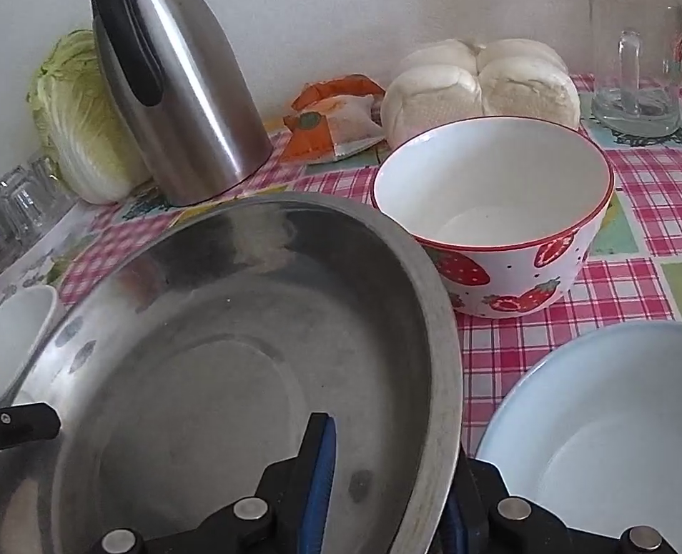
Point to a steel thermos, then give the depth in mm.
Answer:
(172, 78), 326 mm

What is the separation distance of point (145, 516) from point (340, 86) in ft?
1.282

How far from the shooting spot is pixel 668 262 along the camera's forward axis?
0.617 ft

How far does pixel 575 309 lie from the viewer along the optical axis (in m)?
0.189

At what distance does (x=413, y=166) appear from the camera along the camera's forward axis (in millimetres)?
225

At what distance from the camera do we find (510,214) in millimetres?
237

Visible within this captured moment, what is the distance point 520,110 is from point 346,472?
10.06 inches

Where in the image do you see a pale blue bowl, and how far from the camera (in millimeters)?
(651, 463), 107 millimeters

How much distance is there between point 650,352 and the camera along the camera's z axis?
0.115 meters

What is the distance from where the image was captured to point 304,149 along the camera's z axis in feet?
1.134

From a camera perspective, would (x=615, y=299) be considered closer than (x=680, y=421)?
No

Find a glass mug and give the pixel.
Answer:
[637, 63]

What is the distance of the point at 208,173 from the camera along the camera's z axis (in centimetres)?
38.7

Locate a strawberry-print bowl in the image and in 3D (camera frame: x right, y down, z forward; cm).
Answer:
(493,213), at (8.7, -3.8, 24.1)

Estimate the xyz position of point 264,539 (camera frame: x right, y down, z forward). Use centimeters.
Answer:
(-1.5, 4.7, 6.8)

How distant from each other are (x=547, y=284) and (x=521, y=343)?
33 millimetres

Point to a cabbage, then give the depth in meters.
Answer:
(79, 120), 0.384 meters

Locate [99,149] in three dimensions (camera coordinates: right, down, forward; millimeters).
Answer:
(-263, -142, 411)

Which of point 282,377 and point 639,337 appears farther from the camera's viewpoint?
point 282,377

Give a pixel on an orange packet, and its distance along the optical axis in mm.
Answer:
(337,114), 345 mm

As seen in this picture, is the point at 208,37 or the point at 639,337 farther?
the point at 208,37

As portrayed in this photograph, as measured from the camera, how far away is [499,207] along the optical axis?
0.792ft

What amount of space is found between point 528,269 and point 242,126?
1.043 feet
